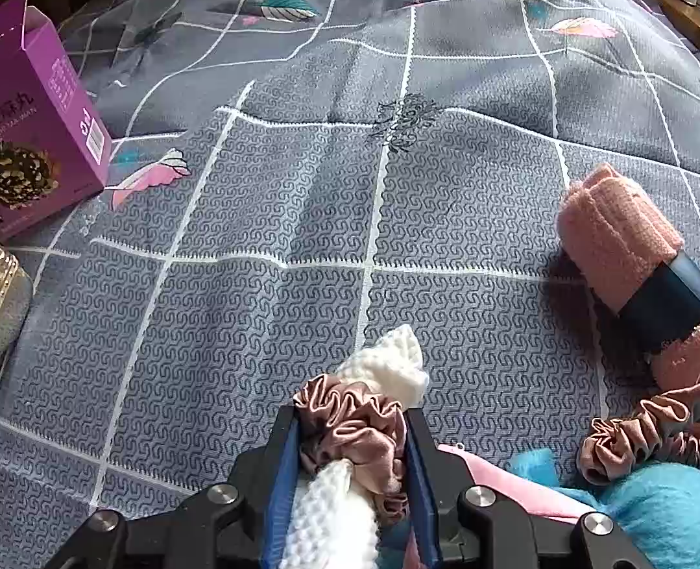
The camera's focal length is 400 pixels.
Of the white waffle cloth at pixel column 333, row 531 and point column 519, row 414, which is a longer way from the camera?
=> Seen from the camera, of the white waffle cloth at pixel column 333, row 531 and point column 519, row 414 the further one is point column 519, row 414.
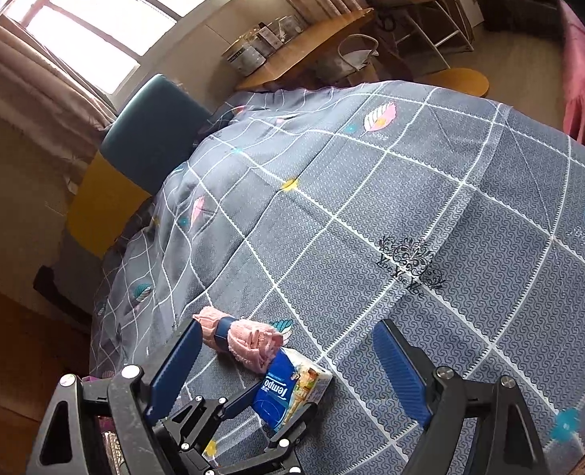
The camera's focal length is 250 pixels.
Of the towel at pixel column 252, row 340 and the wooden desk at pixel column 308, row 51, which is a longer way from the camera?
=> Seen from the camera, of the towel at pixel column 252, row 340 and the wooden desk at pixel column 308, row 51 the further one is the wooden desk.
